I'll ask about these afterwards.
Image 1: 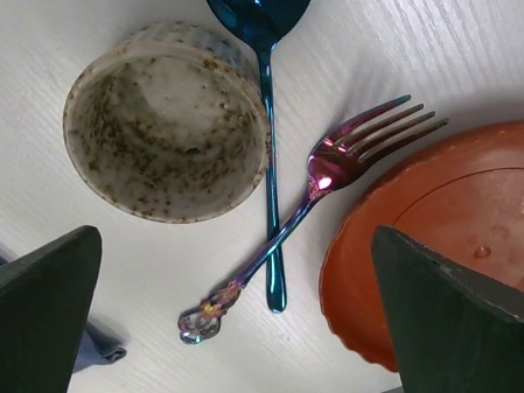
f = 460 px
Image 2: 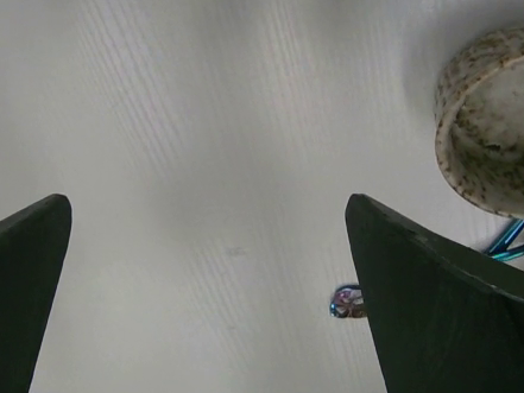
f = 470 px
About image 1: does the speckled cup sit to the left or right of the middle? Left.
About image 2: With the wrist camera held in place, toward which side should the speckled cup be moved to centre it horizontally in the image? Left.
